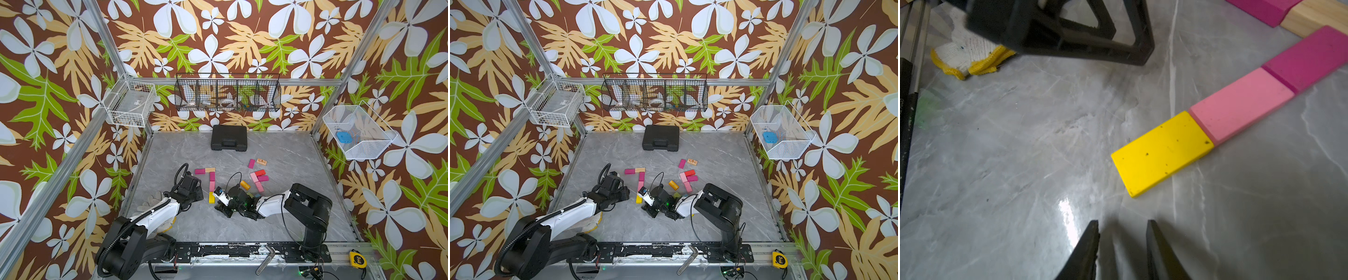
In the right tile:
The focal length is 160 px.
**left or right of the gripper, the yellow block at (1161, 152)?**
right

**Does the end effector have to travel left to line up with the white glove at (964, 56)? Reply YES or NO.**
YES

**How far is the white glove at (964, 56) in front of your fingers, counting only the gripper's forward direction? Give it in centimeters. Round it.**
roughly 14 cm

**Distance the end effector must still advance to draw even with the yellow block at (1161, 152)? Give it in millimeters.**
roughly 25 mm

